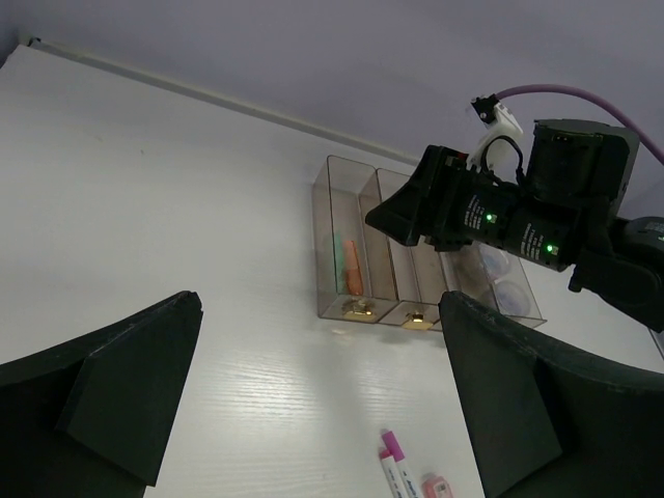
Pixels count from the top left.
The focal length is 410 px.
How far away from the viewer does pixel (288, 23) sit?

Around 570 mm.

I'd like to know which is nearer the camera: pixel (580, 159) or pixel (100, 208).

Pixel (580, 159).

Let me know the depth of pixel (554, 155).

Around 294 mm.

